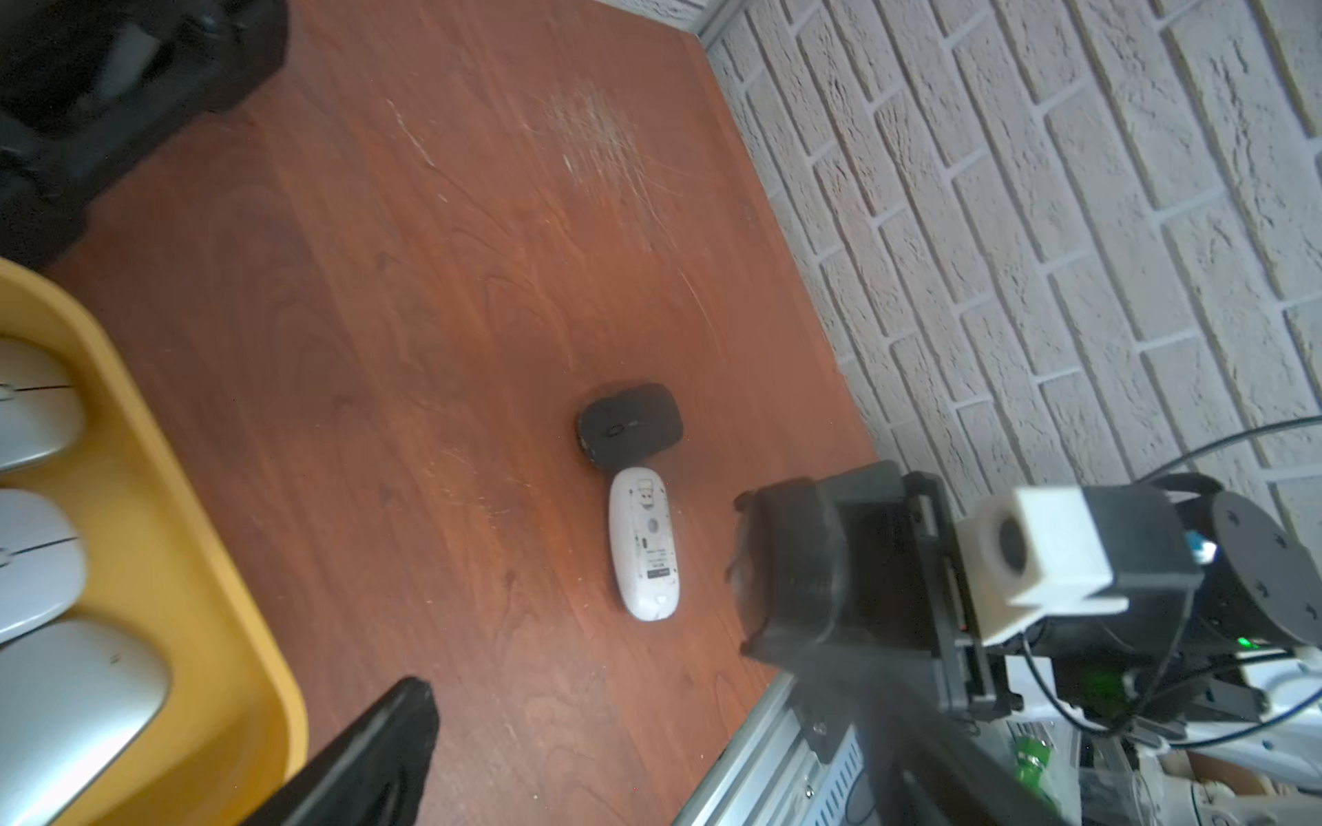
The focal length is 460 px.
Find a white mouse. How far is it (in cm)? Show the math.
Pixel: (640, 506)
Edges: (611, 548), (673, 539)
Apparent size = sqrt((673 - 611)^2 + (548 - 539)^2) = 63 px
Real size: about 5.1 cm
Distance = focal length * real size / apparent size = 460 * 5.1 / 63 = 37.2 cm
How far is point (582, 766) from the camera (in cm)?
31.5
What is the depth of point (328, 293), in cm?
29.4
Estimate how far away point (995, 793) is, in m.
0.062
